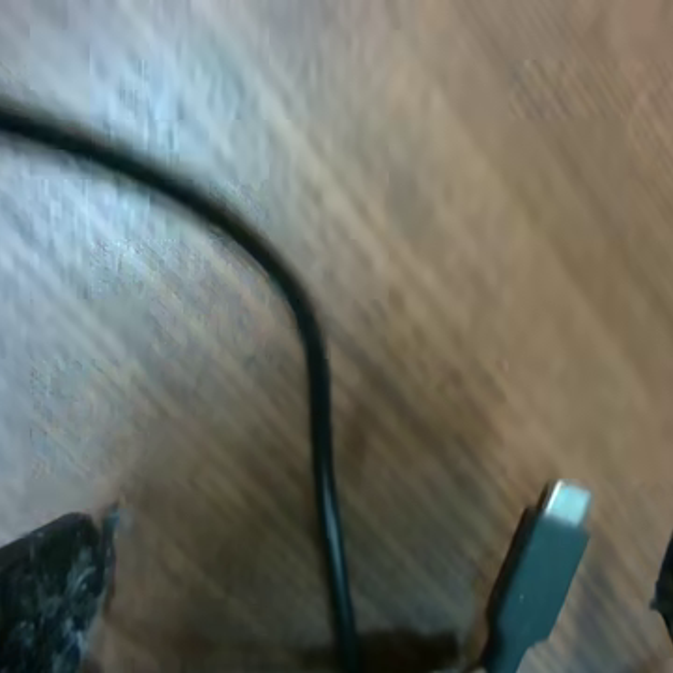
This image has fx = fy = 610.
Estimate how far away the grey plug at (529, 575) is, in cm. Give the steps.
Real size ≈ 1.4 cm
Opposite edges: (504, 565), (567, 592)
Apparent size = sqrt((567 - 504)^2 + (592 - 565)^2) = 69 px
Distance from the camera = focal length * real size / apparent size = 610 * 1.4 / 69 = 12.4 cm
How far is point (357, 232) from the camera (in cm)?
11.5
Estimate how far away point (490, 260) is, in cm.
12.2
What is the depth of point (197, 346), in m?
0.108
